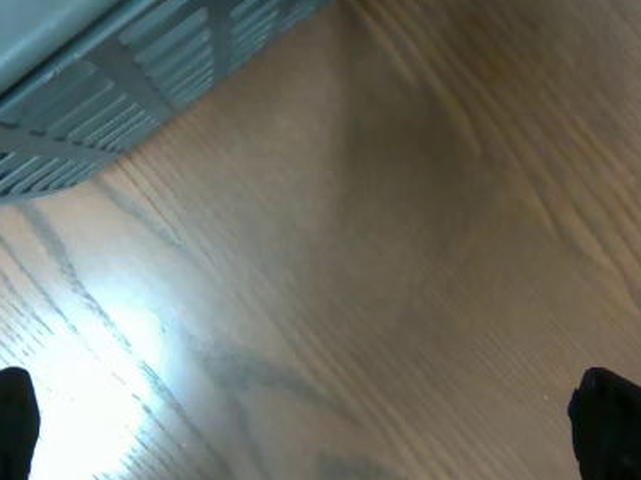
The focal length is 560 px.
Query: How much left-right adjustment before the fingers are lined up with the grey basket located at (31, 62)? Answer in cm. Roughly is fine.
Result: Just about 5 centimeters left.
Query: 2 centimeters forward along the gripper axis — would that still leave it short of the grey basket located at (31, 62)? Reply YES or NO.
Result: YES
